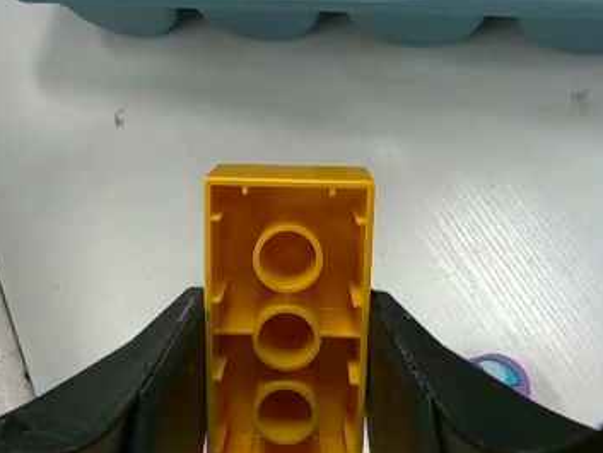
[INFO] direct distance the spot at pixel column 347, row 69–the orange-yellow brick at pixel column 289, row 229: 419 mm
[INFO] estimated depth of the spot at pixel column 146, row 139: 538 mm
[INFO] distance the table at pixel column 600, row 195 to the spot at pixel column 422, row 154: 120 mm
[INFO] camera-to-spot at pixel column 347, row 69 distance: 523 mm
[INFO] the orange-yellow brick at pixel column 289, row 229 distance from lens: 125 mm
[INFO] camera range to the table at pixel column 600, row 195: 443 mm
